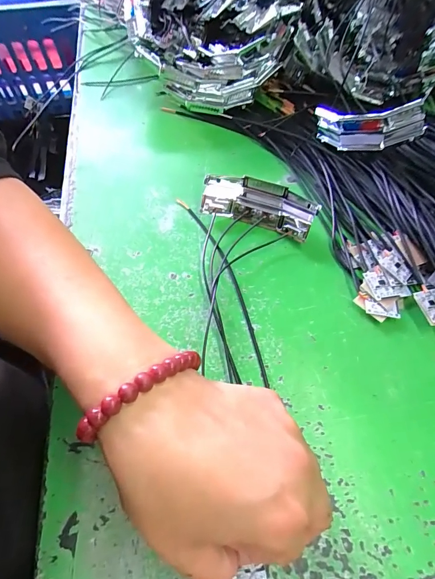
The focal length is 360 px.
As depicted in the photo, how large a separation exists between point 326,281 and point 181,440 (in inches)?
7.44

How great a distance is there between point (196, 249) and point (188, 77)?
21.4 cm

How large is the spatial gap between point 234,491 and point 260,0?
0.450m

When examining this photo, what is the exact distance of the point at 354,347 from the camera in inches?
10.11

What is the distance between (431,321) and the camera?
25.6 centimetres

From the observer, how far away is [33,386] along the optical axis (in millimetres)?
318

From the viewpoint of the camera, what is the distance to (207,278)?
0.951ft

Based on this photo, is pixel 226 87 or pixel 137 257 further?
pixel 226 87

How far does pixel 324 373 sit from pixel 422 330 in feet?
0.277

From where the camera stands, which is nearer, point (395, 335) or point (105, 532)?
point (105, 532)

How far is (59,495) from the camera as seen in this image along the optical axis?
210mm

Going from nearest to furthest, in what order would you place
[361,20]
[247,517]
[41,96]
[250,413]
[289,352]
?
[247,517] → [250,413] → [289,352] → [361,20] → [41,96]

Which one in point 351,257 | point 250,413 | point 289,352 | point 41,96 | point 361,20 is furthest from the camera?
point 41,96

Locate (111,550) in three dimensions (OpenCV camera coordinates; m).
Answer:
(-0.057, 0.141, 0.194)

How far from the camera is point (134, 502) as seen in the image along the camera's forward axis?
5.65 inches

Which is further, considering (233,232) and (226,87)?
(226,87)

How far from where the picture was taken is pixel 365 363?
0.249 m

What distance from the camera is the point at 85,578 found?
189 mm

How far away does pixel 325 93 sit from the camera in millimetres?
393

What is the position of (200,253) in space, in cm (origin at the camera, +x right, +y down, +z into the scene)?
(-1.4, -3.0, 30.2)

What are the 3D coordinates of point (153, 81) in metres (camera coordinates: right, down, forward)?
(-0.080, -0.259, 0.446)

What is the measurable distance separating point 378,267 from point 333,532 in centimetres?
18.5

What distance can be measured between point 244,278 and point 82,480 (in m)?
0.176
